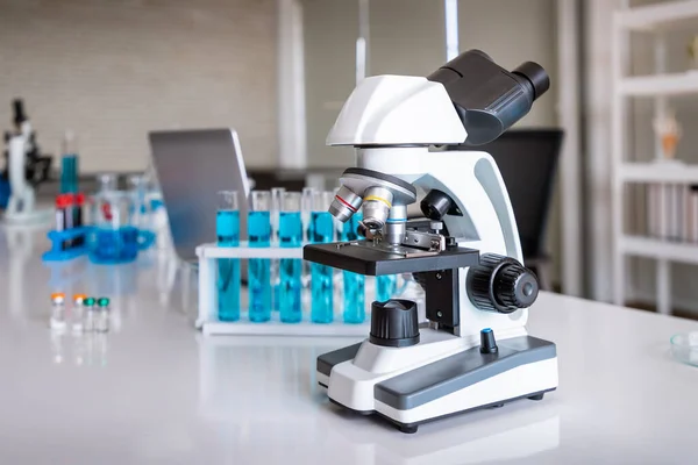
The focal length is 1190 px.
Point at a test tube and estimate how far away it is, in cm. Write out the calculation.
Pixel: (318, 269)
Edge pixels: (321, 192), (321, 322)
Size in the image = 322 - 192 = 130 px
Physical size ≈ 15.8 cm
Depth = focal length · physical size / size in the image = 1190 · 15.8 / 130 = 144.6 cm
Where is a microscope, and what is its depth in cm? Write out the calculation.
Pixel: (436, 245)
Edge pixels: (436, 71), (436, 416)
Size in the image = 416 - 71 = 345 px
Physical size ≈ 33.7 cm
Depth = focal length · physical size / size in the image = 1190 · 33.7 / 345 = 116.2 cm
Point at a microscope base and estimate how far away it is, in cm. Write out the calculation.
Pixel: (441, 383)
Edge pixels: (329, 392), (555, 371)
Size in the image = √((555 - 329)² + (392 - 371)²) = 227 px
Physical size ≈ 21.8 cm
Depth = focal length · physical size / size in the image = 1190 · 21.8 / 227 = 114.3 cm
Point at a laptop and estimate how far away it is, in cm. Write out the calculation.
Pixel: (198, 183)
Edge pixels: (197, 129), (197, 262)
Size in the image = 262 - 129 = 133 px
Physical size ≈ 20.3 cm
Depth = focal length · physical size / size in the image = 1190 · 20.3 / 133 = 181.6 cm
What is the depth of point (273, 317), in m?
1.472
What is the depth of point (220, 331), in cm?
145.8
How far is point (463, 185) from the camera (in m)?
1.198
